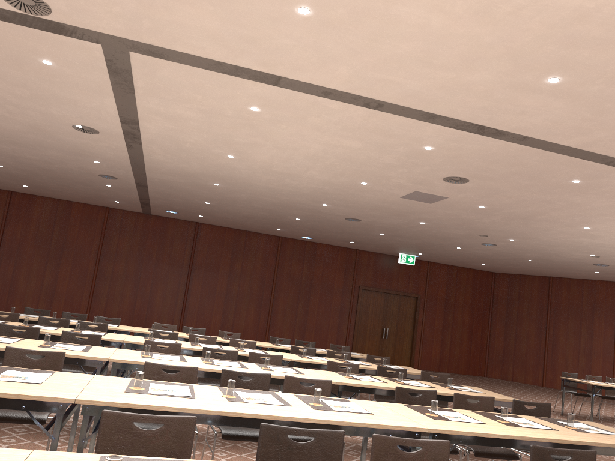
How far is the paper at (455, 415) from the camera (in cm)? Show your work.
Endpoints: (428, 409), (483, 422)
Actual size ≈ 45.4 cm
Size in pixels = sqrt((483 - 428)^2 + (422 - 409)^2) = 57 px
Focal length ≈ 530 px
Distance = focal length * actual size / size in pixels = 530 * 45.4 / 57 = 422.1 cm
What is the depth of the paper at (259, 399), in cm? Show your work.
Endpoints: (236, 391), (283, 404)
Actual size ≈ 35.7 cm
Size in pixels = sqrt((283 - 236)^2 + (404 - 391)^2) = 49 px
Distance = focal length * actual size / size in pixels = 530 * 35.7 / 49 = 386.1 cm
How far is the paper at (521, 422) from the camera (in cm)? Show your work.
Endpoints: (496, 415), (553, 429)
Actual size ≈ 49.0 cm
Size in pixels = sqrt((553 - 496)^2 + (429 - 415)^2) = 59 px
Distance = focal length * actual size / size in pixels = 530 * 49.0 / 59 = 440.2 cm
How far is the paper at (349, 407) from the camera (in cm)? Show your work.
Endpoints: (321, 400), (371, 413)
Actual size ≈ 39.7 cm
Size in pixels = sqrt((371 - 321)^2 + (413 - 400)^2) = 52 px
Distance = focal length * actual size / size in pixels = 530 * 39.7 / 52 = 404.6 cm
